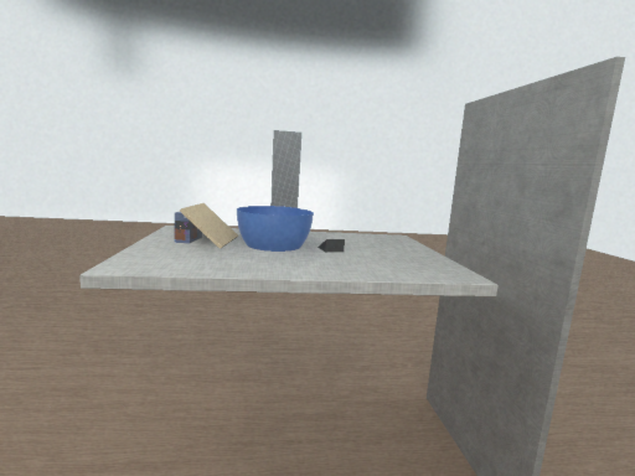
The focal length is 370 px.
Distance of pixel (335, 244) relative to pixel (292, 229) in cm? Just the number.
14
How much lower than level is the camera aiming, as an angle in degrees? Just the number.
11
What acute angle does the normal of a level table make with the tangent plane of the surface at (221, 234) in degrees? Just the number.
49
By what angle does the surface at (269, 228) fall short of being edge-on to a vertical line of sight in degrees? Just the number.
11
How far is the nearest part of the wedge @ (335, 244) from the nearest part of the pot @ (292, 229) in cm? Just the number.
4
